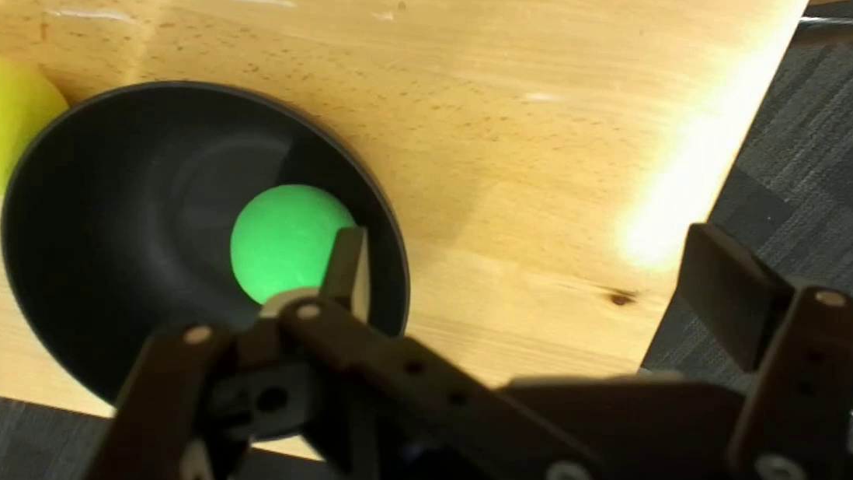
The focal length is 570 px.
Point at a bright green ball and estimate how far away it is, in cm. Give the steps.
Location: (290, 241)
Edges: (251, 297), (316, 187)
Span in the image = √((316 − 251)² + (297 − 187)²) = 128 px
True span ≈ 6.0 cm
Depth = focal length × true span / span in the image = 570 × 6.0 / 128 = 26.7 cm
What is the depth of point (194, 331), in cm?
10.3
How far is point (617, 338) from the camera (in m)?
0.324
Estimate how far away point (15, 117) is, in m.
0.252
